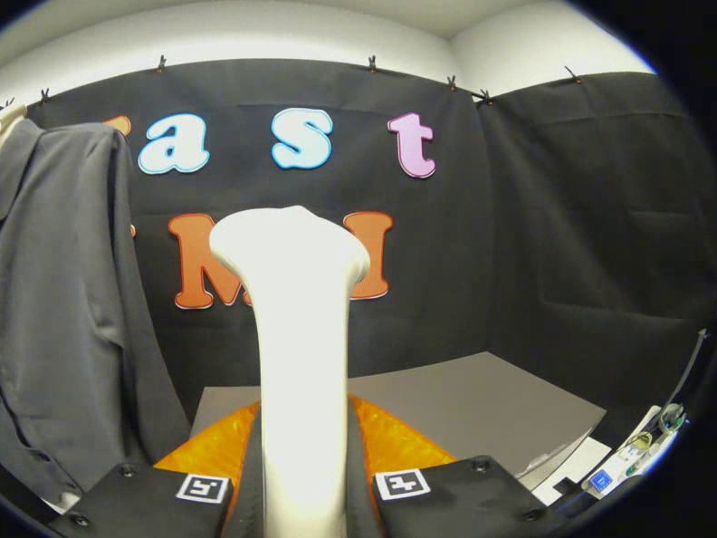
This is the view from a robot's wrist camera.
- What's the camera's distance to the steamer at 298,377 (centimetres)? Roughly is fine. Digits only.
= 11
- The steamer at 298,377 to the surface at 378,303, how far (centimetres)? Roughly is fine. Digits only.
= 96
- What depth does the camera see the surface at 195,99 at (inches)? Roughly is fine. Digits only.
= 30
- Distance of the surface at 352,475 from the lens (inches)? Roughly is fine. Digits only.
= 3
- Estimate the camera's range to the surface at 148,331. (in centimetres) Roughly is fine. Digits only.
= 23
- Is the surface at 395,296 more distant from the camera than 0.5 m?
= Yes
